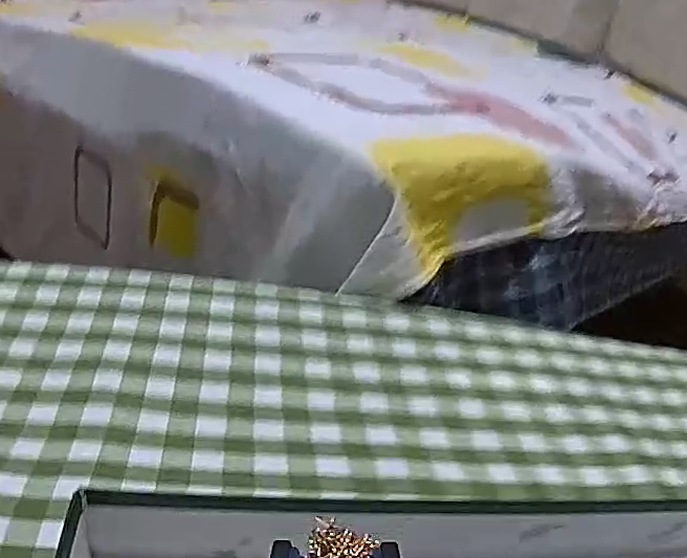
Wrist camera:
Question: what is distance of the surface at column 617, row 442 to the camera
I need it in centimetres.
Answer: 35.5 centimetres or so.

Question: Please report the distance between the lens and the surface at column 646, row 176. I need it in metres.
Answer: Approximately 0.874 metres.

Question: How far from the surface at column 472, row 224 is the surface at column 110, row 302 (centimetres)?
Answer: approx 29.3 centimetres

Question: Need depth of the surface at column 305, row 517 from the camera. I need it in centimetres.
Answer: About 21.3 centimetres.

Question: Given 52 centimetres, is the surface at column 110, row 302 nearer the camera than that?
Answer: yes

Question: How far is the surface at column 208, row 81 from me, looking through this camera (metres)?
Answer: Approximately 0.560 metres.

